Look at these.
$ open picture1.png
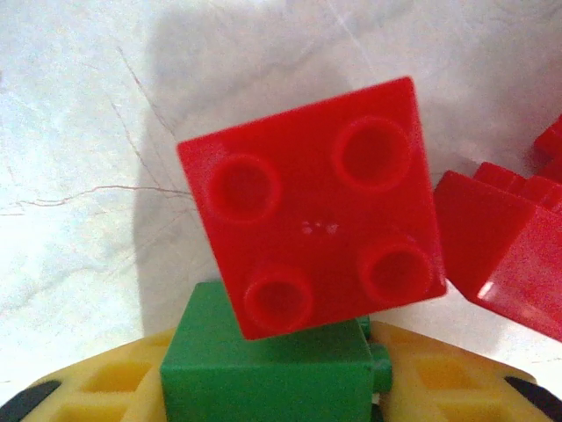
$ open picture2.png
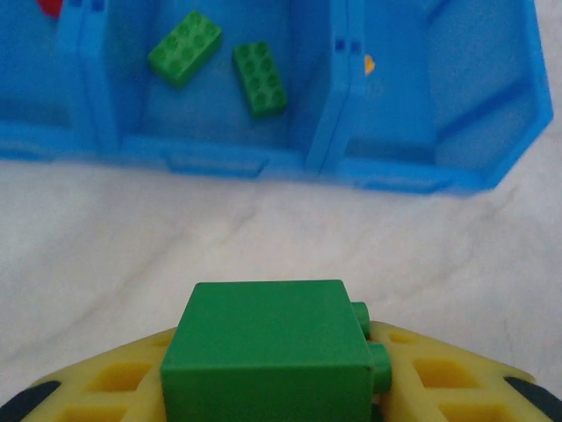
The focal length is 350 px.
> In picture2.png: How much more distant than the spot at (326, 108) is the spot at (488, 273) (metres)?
I'd say 0.113m.
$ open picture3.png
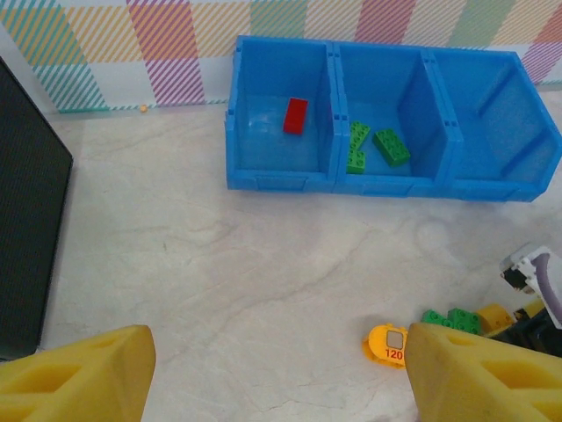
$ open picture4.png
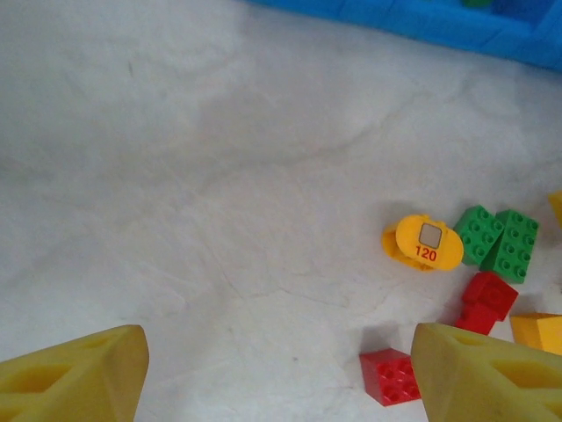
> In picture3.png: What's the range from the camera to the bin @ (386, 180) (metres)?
Somewhere near 0.488m.
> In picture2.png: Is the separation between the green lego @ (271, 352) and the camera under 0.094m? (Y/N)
Y
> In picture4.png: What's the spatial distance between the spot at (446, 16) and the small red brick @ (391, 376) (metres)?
About 0.327m apart.
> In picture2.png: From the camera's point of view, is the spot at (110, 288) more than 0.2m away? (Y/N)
Y
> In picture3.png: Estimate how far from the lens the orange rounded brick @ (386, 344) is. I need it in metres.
I'd estimate 0.396m.
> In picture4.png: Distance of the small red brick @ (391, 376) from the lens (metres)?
Roughly 0.263m from the viewpoint.
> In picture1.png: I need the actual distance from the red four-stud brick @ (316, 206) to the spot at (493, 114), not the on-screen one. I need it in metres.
My estimate is 0.060m.
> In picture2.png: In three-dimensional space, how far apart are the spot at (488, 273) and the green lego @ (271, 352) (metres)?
Roughly 0.337m.
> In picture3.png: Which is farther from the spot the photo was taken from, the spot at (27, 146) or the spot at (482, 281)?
The spot at (482, 281) is the farther one.
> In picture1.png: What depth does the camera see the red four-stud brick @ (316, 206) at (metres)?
I'd estimate 0.045m.
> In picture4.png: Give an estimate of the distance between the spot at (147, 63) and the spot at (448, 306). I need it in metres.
My estimate is 0.369m.
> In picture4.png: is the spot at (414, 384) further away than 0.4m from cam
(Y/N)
N
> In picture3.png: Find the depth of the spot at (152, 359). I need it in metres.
About 0.092m from the camera.
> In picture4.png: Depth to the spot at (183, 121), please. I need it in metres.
Its depth is about 0.326m.
